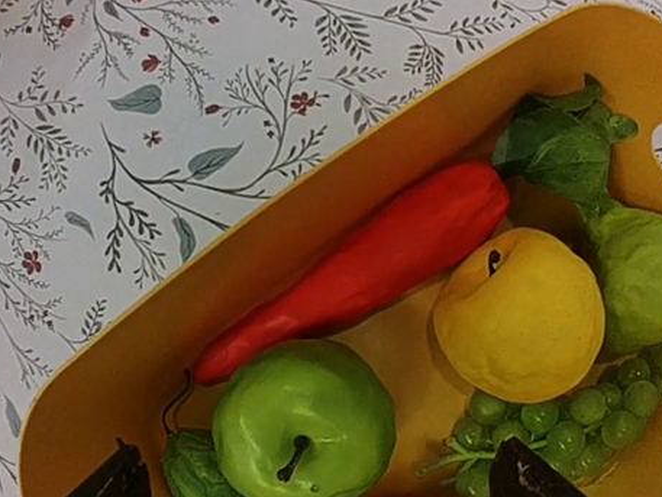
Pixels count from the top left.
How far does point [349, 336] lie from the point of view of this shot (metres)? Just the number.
0.247
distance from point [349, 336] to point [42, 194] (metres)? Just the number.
0.194
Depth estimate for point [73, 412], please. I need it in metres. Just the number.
0.150
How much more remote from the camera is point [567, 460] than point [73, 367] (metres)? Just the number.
0.067
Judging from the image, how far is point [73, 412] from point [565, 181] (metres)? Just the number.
0.229
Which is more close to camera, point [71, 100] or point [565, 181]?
point [565, 181]
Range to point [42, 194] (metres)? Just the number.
0.255
